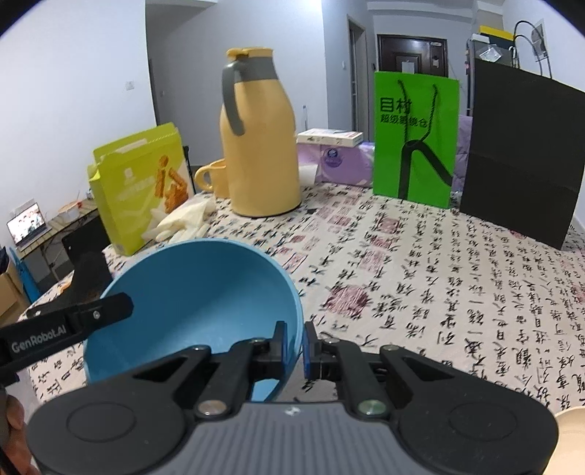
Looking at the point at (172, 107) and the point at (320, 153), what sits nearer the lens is the point at (320, 153).
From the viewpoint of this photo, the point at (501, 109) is 333mm away.
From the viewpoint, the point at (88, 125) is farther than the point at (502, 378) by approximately 1469mm.
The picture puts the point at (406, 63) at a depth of 3343mm.
